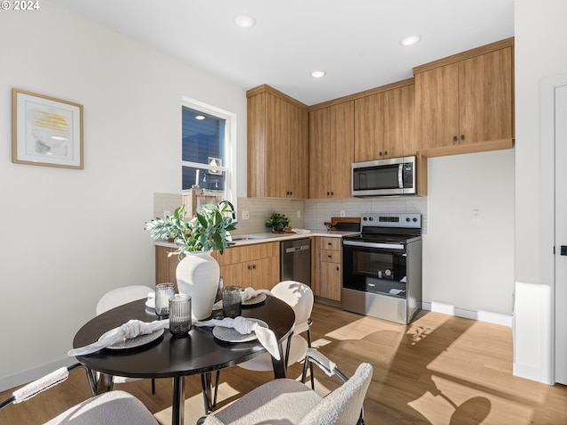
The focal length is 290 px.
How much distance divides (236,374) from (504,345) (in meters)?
2.36

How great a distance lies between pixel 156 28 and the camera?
2467 millimetres

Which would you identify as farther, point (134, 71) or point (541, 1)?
point (134, 71)

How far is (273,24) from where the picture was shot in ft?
7.94

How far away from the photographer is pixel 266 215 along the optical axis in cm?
413

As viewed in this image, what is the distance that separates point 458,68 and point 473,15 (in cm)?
61

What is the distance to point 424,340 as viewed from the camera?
107 inches

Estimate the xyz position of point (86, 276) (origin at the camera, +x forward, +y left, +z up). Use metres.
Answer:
(2.34, 1.57, -0.51)

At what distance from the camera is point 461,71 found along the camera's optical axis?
2865 millimetres

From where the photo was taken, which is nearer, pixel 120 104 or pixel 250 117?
pixel 120 104

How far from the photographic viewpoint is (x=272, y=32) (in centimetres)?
253

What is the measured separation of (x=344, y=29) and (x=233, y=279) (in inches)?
96.0

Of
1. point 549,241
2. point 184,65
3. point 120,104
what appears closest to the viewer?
point 549,241

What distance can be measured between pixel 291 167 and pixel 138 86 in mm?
2031

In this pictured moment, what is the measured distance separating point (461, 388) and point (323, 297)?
1.93 m

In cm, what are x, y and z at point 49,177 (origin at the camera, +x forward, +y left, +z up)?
(215, 172, 26)

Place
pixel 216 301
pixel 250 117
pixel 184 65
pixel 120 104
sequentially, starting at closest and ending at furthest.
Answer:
pixel 216 301, pixel 120 104, pixel 184 65, pixel 250 117

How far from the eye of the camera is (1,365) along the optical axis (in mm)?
1962

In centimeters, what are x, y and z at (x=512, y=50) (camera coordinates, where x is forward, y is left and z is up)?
(262, -206, 146)

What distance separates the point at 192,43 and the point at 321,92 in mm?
1765

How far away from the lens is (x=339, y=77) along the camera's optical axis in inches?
133

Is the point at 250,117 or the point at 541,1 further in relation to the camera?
the point at 250,117

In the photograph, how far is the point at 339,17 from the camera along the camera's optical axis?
2.34m
